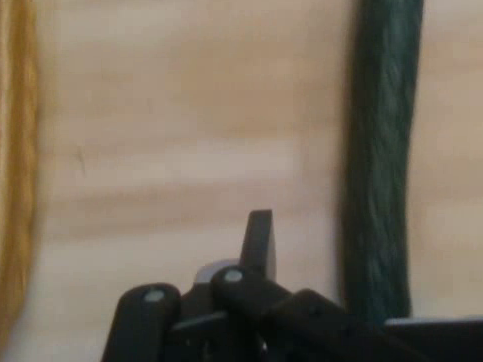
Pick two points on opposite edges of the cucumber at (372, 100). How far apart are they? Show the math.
True size ≈ 3.7 cm
Edge pixels: (349, 99), (413, 104)
Apparent size = √((413 − 349)² + (104 − 99)²) = 64 px
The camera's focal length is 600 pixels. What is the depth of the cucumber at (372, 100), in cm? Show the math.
Distance from the camera = focal length × true size / apparent size = 600 × 3.7 / 64 = 34.7 cm
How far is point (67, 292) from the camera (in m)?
0.340
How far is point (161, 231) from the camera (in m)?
0.345
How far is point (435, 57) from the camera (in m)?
0.360
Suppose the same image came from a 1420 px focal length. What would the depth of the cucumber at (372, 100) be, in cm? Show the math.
Distance from the camera = focal length × true size / apparent size = 1420 × 3.7 / 64 = 82.1 cm
